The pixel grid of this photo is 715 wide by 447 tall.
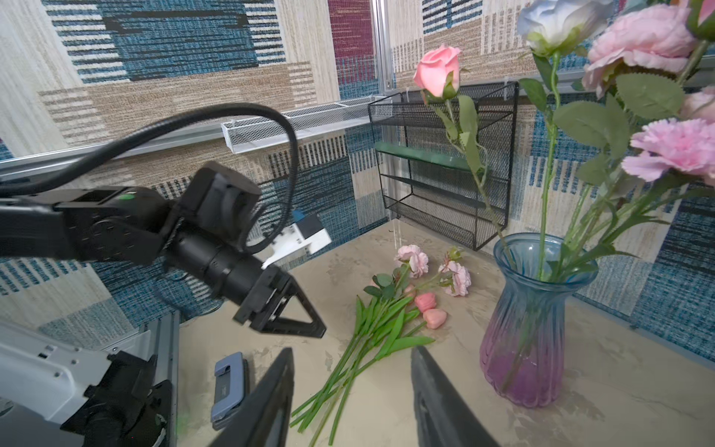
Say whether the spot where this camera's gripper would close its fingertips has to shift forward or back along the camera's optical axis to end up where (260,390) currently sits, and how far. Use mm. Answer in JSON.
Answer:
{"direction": "back", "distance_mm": 23}

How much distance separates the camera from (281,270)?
0.316 meters

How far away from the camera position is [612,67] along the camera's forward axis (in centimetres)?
24.3

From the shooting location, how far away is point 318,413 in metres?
0.405

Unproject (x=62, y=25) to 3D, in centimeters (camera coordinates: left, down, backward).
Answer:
(51.1, -32.0, -43.9)

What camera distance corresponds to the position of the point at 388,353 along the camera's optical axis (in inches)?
18.54

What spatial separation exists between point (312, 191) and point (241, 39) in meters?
0.387

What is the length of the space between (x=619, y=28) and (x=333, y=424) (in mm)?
561

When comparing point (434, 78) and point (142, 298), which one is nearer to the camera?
point (434, 78)

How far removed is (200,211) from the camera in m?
0.281

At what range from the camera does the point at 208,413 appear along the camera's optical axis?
0.432 m

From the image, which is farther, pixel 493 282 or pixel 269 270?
pixel 493 282

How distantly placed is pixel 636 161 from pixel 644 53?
0.318 ft

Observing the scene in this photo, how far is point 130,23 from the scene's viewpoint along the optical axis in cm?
48.0

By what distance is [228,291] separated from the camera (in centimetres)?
29.8

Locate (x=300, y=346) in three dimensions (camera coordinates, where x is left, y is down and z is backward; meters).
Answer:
(0.109, 0.241, -0.516)

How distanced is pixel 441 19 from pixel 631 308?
67.9 cm

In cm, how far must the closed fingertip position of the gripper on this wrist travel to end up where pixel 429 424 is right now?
3.0

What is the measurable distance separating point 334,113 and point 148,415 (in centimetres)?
68.6

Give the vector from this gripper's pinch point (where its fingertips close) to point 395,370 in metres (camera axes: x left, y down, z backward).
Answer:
(-0.074, 0.195, -0.351)

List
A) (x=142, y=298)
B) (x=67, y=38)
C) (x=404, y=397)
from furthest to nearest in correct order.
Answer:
1. (x=142, y=298)
2. (x=67, y=38)
3. (x=404, y=397)

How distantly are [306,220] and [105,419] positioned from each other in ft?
1.121

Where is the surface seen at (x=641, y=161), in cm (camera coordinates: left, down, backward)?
(-23.3, -4.5, -20.3)

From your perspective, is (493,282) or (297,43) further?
(297,43)

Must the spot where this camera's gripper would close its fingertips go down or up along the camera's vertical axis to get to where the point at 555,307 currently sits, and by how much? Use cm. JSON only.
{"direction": "down", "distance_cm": 4.6}

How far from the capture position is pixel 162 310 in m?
0.660

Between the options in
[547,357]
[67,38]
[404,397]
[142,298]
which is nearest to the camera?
[547,357]
